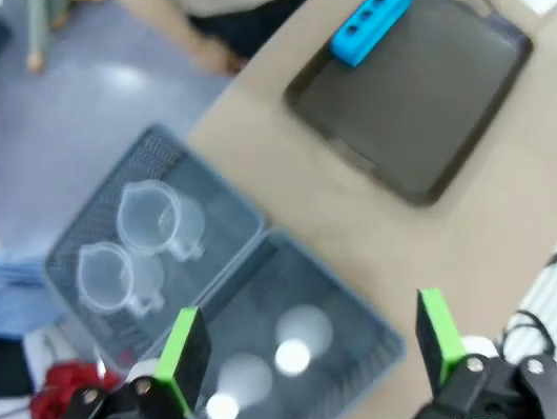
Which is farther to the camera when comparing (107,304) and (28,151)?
(28,151)

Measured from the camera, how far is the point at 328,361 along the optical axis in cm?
53.9

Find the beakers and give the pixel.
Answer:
(106,277)

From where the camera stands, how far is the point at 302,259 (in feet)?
1.849

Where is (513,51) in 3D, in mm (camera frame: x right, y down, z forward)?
(417, -277, 545)

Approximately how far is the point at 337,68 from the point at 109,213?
43.5 cm

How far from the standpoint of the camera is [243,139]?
2.001ft

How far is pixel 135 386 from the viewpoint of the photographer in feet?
0.315

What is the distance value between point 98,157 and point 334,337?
5.097 feet

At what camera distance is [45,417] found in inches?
50.10

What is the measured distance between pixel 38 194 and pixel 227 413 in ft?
5.947

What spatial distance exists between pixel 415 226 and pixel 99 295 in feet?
1.595

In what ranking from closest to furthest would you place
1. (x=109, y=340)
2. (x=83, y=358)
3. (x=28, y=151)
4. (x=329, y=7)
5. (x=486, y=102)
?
1. (x=109, y=340)
2. (x=486, y=102)
3. (x=329, y=7)
4. (x=83, y=358)
5. (x=28, y=151)

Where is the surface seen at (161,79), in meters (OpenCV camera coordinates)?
(-0.557, -0.615, 1.685)

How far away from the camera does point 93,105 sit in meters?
1.738

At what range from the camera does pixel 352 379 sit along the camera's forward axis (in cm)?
48.7

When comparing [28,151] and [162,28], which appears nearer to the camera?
[162,28]

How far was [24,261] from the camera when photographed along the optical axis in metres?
1.284
